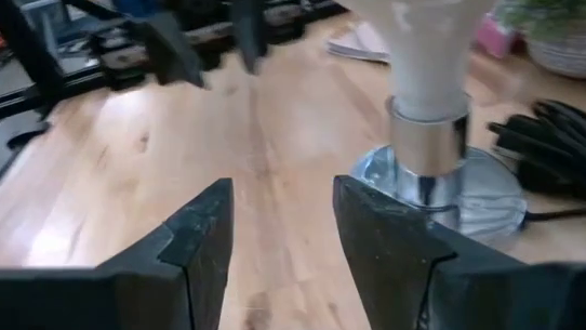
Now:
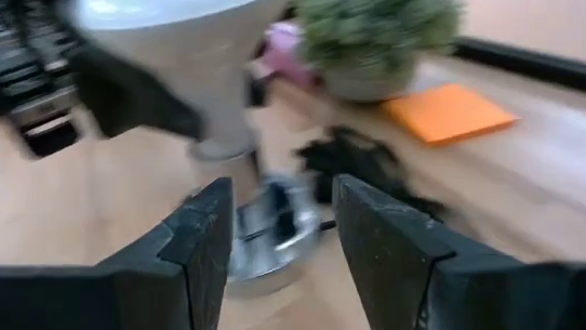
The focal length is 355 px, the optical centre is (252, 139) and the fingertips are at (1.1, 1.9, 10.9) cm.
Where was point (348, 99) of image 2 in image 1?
[557, 72]
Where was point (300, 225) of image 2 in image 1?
[493, 210]
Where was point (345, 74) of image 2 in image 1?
[554, 42]
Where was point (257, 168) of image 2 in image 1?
[465, 137]
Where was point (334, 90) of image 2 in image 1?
[539, 60]
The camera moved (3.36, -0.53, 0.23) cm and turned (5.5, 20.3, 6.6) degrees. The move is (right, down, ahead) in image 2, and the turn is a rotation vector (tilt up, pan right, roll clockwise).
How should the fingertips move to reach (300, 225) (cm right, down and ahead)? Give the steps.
Same point in image 1: (493, 210)
Lens distortion: small
Corrected for the turn = (493, 210) rotated by (-5.5, -20.3, -6.6) degrees = (350, 215)
Disparity in x = 350 − 300 = 50 px
Pixels from centre = 350 − 252 = 98 px
Depth = (focal length × move right − pixels from centre × move ahead) ÷ disparity = (355 × 3.36 − 98 × 0.23) ÷ 50 = (1192.8 − 22.54) ÷ 50 = 1170.26 ÷ 50 = 23.4 cm
Right of the camera = (x − centre x) × depth ÷ focal length = (300 − 252) × 23.4 ÷ 355 = 3.2 cm
Down from the camera = (y − centre y) × depth ÷ focal length = (225 − 139) × 23.4 ÷ 355 = 5.7 cm
From the fingertips = (right, down, depth) − fingertips = (3.2, 5.7, 23.4) − (1.1, 1.9, 10.9) = (2.1, 3.8, 12.5) cm
Between the fingers? no
